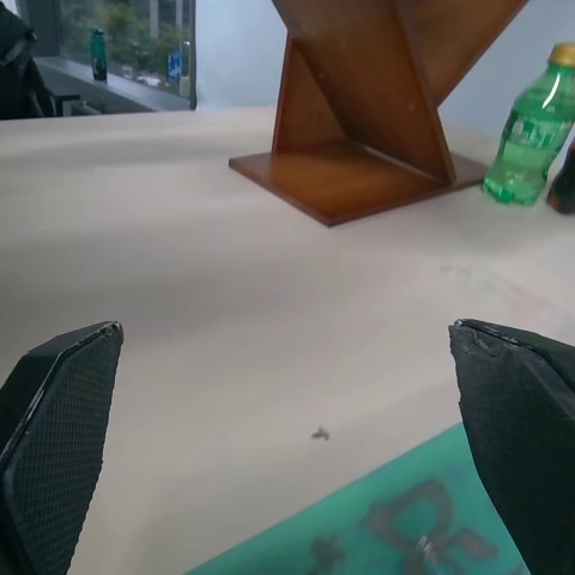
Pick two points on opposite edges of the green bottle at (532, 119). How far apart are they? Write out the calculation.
Real size ≈ 5.9 cm
Edge pixels: (512, 110), (568, 135)
Apparent size = √((568 - 512)² + (135 - 110)²) = 61 px
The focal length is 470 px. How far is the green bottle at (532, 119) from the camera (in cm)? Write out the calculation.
Depth = focal length × real size / apparent size = 470 × 5.9 / 61 = 45.5 cm
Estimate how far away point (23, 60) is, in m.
1.187
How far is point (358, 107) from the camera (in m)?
0.529
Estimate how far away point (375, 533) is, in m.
0.167
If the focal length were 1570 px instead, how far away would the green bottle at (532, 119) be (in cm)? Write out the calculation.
Depth = focal length × real size / apparent size = 1570 × 5.9 / 61 = 151.9 cm
